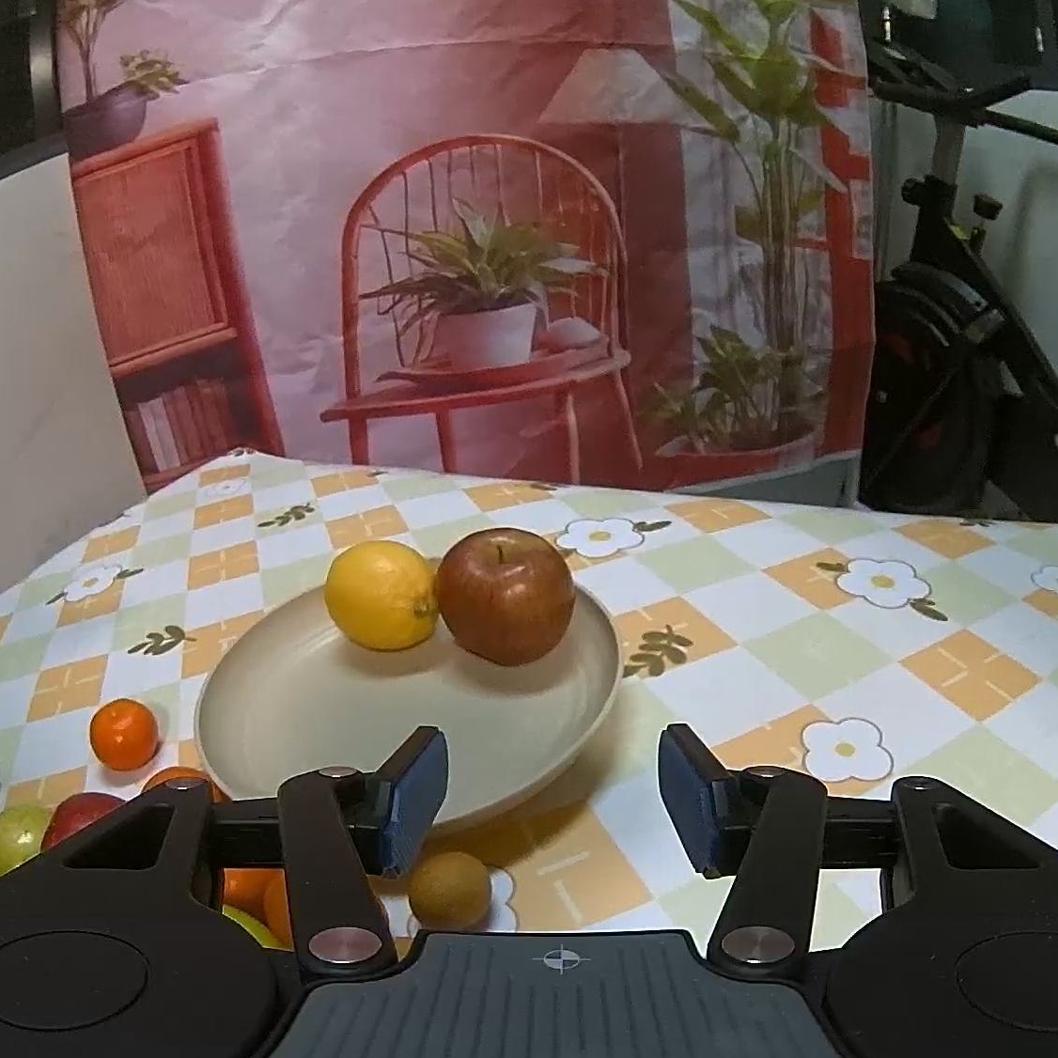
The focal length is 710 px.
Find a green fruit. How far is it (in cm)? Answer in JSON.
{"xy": [15, 840], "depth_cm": 20.2}
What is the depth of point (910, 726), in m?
0.27
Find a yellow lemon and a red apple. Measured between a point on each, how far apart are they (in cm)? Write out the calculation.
Yellow lemon: pixel (379, 596), depth ≈ 32.7 cm
Red apple: pixel (506, 596), depth ≈ 30.8 cm
Offset in the image plane ≈ 6.2 cm
Depth offset = 32.7 - 30.8 = 1.9 cm
Straight-line distance = √(offset in the image plane² + depth offset²) = √(6.2² + 1.9²) = 6.5 cm
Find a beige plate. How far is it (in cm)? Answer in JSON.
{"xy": [285, 718], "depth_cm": 31.2}
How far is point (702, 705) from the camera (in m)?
0.30
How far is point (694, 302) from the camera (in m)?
1.03
